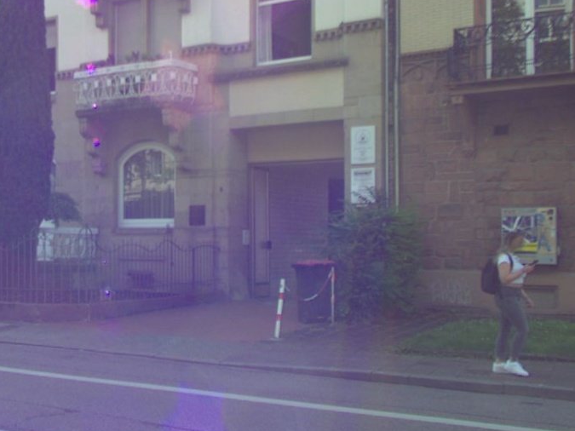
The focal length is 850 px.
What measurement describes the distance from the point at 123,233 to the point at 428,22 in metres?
8.29

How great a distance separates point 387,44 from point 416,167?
2541 mm

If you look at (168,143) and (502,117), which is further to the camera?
(168,143)

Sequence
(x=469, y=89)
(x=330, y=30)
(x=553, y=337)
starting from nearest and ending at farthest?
(x=553, y=337) → (x=469, y=89) → (x=330, y=30)

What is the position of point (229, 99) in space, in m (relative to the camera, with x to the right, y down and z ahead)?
(-1.34, -2.57, 19.61)

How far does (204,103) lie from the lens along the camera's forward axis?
65.0 ft

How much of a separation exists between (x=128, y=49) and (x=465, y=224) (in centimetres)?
903

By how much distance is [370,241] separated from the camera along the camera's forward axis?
15.7 meters

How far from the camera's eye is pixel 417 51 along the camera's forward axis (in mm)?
18132

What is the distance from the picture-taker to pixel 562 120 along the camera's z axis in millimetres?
16999

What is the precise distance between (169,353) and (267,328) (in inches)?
112

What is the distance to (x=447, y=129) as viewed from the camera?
58.7ft

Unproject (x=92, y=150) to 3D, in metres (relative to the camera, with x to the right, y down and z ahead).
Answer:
(-4.77, -1.57, 20.50)

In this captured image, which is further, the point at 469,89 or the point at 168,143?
the point at 168,143

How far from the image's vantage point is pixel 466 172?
58.1ft

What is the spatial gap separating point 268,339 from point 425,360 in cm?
268

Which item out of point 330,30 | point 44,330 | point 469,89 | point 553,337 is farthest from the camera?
point 330,30

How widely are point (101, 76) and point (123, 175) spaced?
8.76 ft

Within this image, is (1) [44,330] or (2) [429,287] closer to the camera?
(1) [44,330]

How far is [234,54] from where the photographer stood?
65.4ft

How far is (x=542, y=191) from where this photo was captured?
56.3 ft

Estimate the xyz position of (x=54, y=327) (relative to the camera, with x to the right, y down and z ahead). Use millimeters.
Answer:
(-3982, 1904, 14269)

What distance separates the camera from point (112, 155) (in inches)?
823
